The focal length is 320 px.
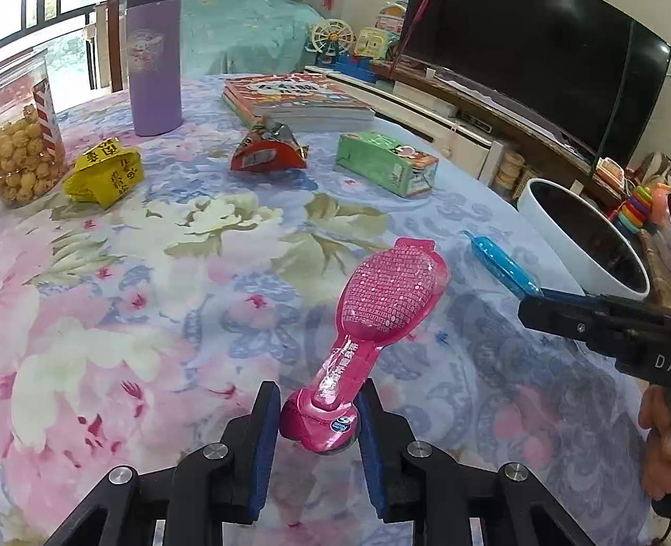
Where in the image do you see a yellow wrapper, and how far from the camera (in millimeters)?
(105,173), 205 millimeters

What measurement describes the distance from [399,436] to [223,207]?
20.4cm

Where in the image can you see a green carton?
(385, 163)

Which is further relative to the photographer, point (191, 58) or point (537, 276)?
point (191, 58)

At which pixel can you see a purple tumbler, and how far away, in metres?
(153, 85), 0.287 metres

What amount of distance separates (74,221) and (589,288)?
45.9 cm

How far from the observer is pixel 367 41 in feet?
4.910

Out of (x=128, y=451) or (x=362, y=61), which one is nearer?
(x=128, y=451)

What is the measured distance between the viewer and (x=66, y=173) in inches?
10.27

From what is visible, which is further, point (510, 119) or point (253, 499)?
point (510, 119)

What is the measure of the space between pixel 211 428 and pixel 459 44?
1.723 meters

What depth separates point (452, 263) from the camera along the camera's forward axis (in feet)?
0.761

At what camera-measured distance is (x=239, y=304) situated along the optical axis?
6.84 inches

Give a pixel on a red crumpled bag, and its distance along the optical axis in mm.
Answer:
(268, 150), 262 mm

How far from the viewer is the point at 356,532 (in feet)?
0.348

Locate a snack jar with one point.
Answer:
(15,142)

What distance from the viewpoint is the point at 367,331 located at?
0.365 ft

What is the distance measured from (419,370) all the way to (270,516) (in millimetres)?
104

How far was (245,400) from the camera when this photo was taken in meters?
0.138

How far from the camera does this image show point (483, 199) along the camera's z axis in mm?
321

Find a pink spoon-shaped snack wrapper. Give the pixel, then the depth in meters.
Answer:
[385, 300], 0.114 meters

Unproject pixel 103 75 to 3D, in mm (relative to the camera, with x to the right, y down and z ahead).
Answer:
(-2234, -2082, 2252)

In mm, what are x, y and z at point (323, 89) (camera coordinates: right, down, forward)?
(-13, -272, 437)
